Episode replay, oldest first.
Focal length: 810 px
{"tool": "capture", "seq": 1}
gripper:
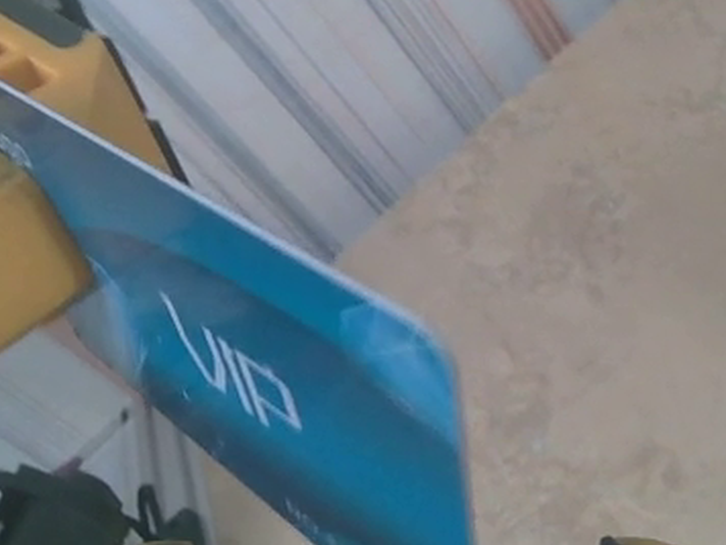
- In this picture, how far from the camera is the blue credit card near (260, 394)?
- That's 0.078 metres.
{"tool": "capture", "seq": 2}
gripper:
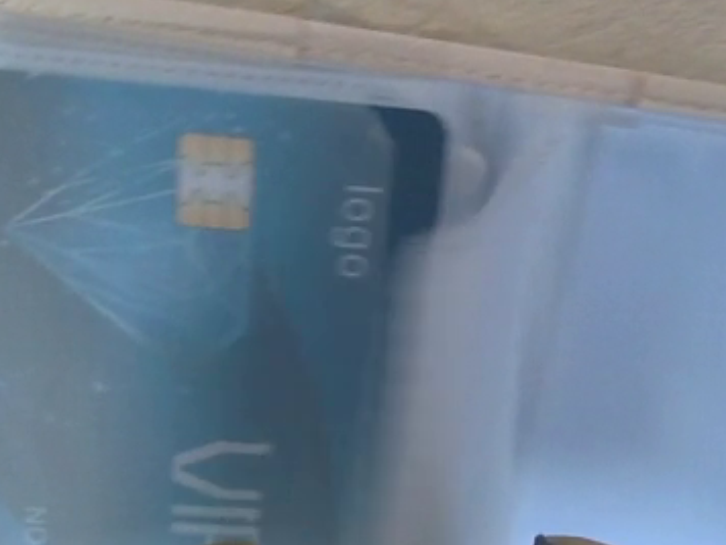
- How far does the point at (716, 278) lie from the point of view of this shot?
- Estimated at 0.109 metres.
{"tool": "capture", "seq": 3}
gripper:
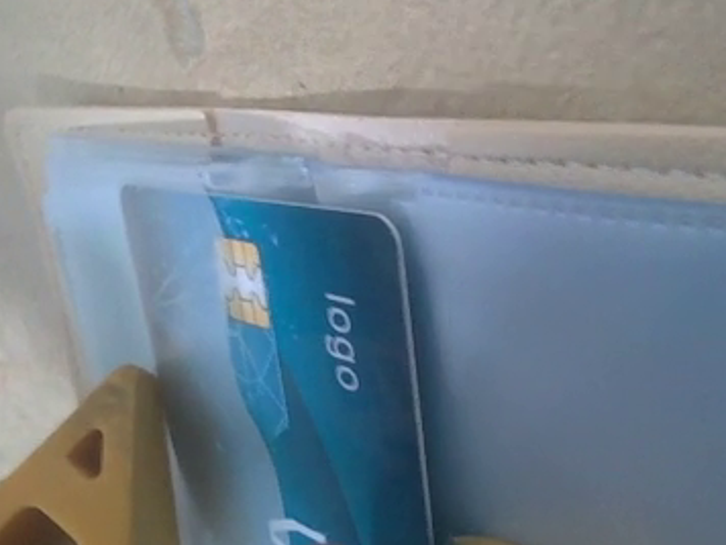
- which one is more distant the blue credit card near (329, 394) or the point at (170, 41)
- The point at (170, 41), it's more distant.
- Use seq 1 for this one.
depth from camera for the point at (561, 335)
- Roughly 0.474 metres.
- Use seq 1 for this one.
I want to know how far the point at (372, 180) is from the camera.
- Somewhere near 0.778 metres.
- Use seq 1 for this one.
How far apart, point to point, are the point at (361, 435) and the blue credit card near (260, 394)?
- Around 0.016 metres, point to point.
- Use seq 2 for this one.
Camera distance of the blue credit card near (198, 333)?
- Depth: 0.101 metres.
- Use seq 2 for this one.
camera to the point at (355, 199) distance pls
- I'd estimate 0.097 metres.
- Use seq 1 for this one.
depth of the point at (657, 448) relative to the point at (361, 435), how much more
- By about 0.315 metres.
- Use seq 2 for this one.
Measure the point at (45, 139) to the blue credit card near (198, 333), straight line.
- About 0.029 metres, straight-line.
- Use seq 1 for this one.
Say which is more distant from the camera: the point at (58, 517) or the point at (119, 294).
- I'd go with the point at (58, 517).
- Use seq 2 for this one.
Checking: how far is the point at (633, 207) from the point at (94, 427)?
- It's about 0.076 metres.
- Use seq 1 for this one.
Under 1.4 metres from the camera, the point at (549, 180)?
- yes
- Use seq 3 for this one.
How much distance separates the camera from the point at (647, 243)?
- About 0.064 metres.
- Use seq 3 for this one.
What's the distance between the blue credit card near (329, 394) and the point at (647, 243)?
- My estimate is 0.042 metres.
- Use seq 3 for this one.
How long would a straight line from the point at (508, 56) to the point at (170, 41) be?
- Roughly 0.058 metres in a straight line.
